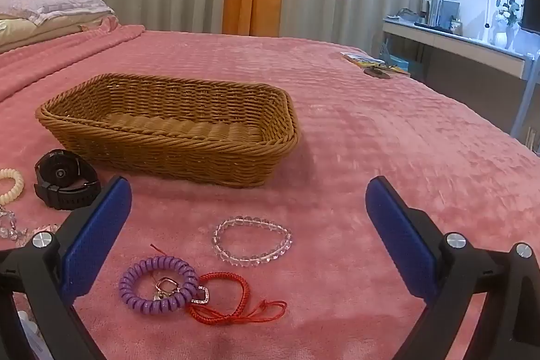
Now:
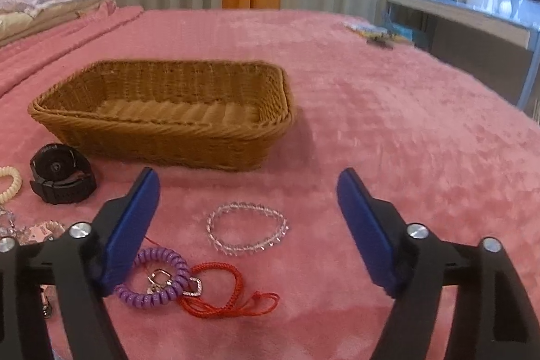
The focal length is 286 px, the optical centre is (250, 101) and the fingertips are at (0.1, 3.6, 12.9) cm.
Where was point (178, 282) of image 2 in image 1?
[187, 290]
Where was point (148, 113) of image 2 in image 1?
[154, 127]
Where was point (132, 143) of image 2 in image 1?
[139, 155]
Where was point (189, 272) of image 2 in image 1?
[198, 280]
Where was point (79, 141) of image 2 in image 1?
[86, 149]
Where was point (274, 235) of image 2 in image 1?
[279, 248]
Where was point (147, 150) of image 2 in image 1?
[153, 163]
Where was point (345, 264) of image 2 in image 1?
[347, 276]
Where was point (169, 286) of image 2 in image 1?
[179, 293]
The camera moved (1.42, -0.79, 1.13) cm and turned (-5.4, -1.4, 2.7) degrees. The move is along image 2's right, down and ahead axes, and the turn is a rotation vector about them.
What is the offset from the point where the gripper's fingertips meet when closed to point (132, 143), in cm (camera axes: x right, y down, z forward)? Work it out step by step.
Match in image 1: (139, 155)
Lens distortion: too large to triangulate
Depth by eye ≈ 25.5 cm
Right of the camera ≈ -11.4 cm
Down from the camera ≈ 4.0 cm
From the fingertips = (right, down, depth) - fingertips = (-11.4, 4.0, 25.5) - (0.1, 3.6, 12.9) = (-11.5, 0.4, 12.6) cm
Would the fingertips close on that exact spot? no
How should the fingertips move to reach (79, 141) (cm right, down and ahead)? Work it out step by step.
Match in image 1: (86, 149)
Lens distortion: too large to triangulate
Depth by eye ≈ 26.0 cm
Right of the camera ≈ -18.0 cm
Down from the camera ≈ 4.1 cm
From the fingertips = (right, down, depth) - fingertips = (-18.0, 4.1, 26.0) - (0.1, 3.6, 12.9) = (-18.1, 0.5, 13.1) cm
Would the fingertips close on that exact spot? no
